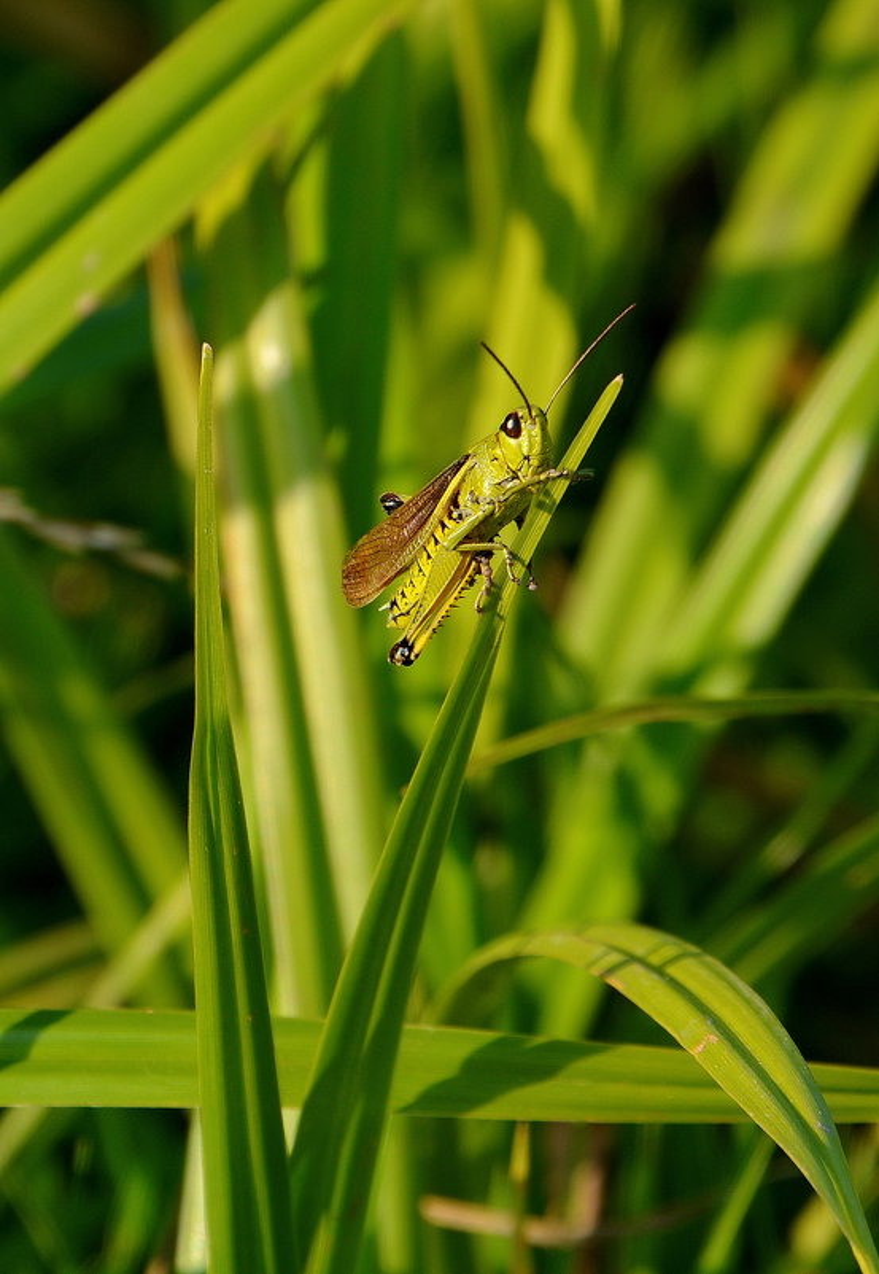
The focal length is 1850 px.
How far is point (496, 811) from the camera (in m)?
0.285
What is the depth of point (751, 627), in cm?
27.5
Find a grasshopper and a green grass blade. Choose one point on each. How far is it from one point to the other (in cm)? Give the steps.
Grasshopper: at (456, 525), depth: about 23.1 cm
Green grass blade: at (228, 940), depth: about 17.7 cm
Gap in the image plane: about 4.8 cm
Depth gap = 23.1 - 17.7 = 5.4 cm
Distance = sqrt(gap in the image plane^2 + depth gap^2) = sqrt(4.8^2 + 5.4^2) = 7.2 cm
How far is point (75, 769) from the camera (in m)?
0.280
